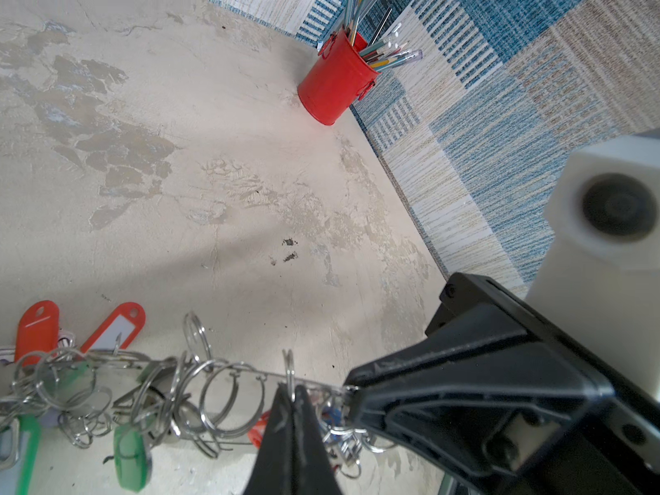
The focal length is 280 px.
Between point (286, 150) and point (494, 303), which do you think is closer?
point (494, 303)

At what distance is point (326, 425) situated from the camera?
117 millimetres

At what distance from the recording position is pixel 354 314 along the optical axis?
14.18 inches

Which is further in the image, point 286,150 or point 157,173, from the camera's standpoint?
point 286,150

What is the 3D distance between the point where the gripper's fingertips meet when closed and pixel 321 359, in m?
0.208

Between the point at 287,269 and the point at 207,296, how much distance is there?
9.9 centimetres

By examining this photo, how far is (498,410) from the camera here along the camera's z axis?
0.395 ft

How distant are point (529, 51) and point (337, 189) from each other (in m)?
0.389

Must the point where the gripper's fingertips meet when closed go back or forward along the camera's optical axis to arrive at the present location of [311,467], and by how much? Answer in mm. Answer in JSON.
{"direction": "back", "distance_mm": 32}

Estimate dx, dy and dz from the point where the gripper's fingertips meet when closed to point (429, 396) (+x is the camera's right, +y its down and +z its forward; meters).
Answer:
(0.051, 0.003, 0.016)

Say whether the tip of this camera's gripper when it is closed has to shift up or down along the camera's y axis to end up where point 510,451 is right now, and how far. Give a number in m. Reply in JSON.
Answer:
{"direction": "down", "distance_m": 0.027}

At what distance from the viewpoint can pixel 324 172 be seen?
17.51 inches

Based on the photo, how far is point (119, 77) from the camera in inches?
9.79

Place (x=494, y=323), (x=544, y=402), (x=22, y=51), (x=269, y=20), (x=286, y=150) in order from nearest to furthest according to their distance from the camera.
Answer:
(x=544, y=402)
(x=494, y=323)
(x=22, y=51)
(x=286, y=150)
(x=269, y=20)

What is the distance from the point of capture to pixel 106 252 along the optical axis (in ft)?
0.611

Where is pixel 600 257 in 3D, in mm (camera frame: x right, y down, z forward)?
(95, 3, 114)

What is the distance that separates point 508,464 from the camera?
0.123 metres

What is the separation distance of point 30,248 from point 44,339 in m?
0.059

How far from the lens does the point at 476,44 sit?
0.541m

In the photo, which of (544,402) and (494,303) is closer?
(544,402)

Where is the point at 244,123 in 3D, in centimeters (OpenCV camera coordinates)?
(-11.6, -15.6, 35.5)

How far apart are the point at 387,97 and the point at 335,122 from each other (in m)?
0.179

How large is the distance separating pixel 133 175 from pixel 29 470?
0.196m

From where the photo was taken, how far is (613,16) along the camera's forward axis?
0.450 metres

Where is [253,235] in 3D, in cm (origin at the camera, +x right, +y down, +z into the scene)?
(-8.5, -1.3, 29.2)

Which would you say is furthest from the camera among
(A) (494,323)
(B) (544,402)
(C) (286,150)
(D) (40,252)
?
(C) (286,150)

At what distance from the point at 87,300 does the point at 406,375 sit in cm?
20.1
